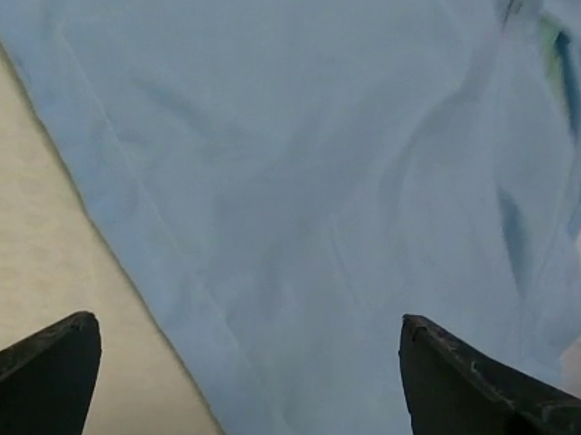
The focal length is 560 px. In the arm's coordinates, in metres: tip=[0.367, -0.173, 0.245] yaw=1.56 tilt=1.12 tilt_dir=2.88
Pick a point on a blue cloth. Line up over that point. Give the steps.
Blue cloth: at (317, 143)
Where the gripper would land: (126, 341)
Offset right in the image ≈ 0.098 m
Offset up in the image ≈ 0.113 m
Image right, in the arm's axes = (cos(yaw), sin(yaw)) = (cos(1.56), sin(1.56)) = (0.011, 1.000)
Image up, in the arm's axes = (-sin(yaw), cos(yaw)) = (-1.000, 0.011)
Move = offset right · image right + offset up · image up = 0.098 · (0.011, 1.000) + 0.113 · (-1.000, 0.011) = (-0.112, 0.099) m
Target = tip + move = (0.367, -0.173) + (-0.112, 0.099) = (0.255, -0.074) m
Length of the move = √((-0.112)² + 0.099²) = 0.149 m
Lined up already (within 0.02 m)? 0.149 ≥ 0.02, so no
